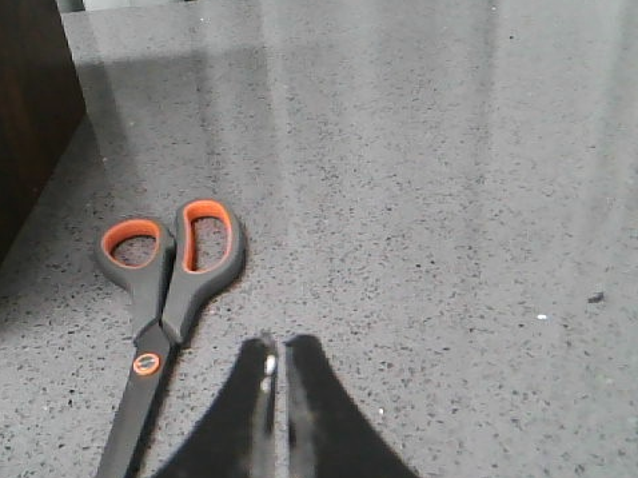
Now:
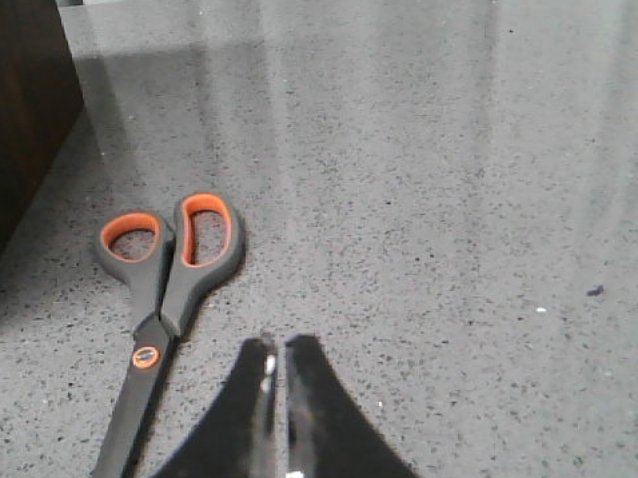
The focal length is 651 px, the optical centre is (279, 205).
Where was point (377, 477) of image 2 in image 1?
on the gripper
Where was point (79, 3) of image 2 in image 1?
[81, 9]
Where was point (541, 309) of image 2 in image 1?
[542, 316]
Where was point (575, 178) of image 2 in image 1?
[576, 184]
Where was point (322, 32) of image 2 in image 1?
[322, 38]
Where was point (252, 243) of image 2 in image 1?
[253, 249]
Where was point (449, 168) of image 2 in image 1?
[449, 175]
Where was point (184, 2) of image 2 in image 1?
[186, 8]
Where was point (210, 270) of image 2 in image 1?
[211, 276]
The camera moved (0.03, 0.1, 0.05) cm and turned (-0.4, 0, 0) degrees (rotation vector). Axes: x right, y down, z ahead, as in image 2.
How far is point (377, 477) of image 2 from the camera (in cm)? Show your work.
Match in image 1: it moves with the camera, so can't triangulate
Estimated depth ≈ 7.1 cm
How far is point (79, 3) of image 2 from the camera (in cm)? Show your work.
Match in image 1: (81, 9)
Lens distortion: small
Corrected for the turn = (81, 9) rotated by (0.4, 0, 0) degrees = (81, 4)
Disparity in x = 81 − 79 = 2 px, too small to triangulate
Estimated depth ≈ 72.2 cm
